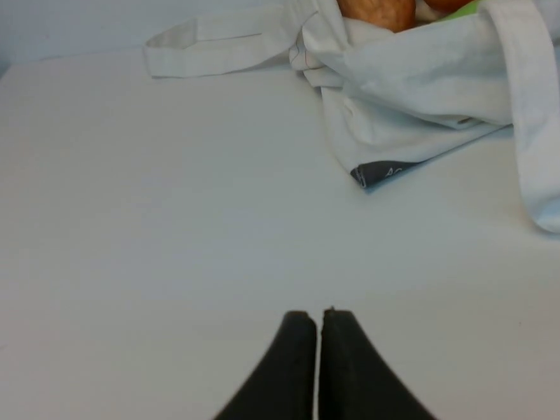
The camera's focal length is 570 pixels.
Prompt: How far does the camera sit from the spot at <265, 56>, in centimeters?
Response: 48.4 cm

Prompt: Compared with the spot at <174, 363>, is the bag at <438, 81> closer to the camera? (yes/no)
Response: No

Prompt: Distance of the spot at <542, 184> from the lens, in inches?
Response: 11.2 in

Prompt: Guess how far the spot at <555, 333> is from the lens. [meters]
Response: 0.263 m

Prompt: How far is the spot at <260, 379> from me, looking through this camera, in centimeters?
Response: 8.7 cm

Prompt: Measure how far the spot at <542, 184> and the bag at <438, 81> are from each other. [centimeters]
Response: 10.1 cm

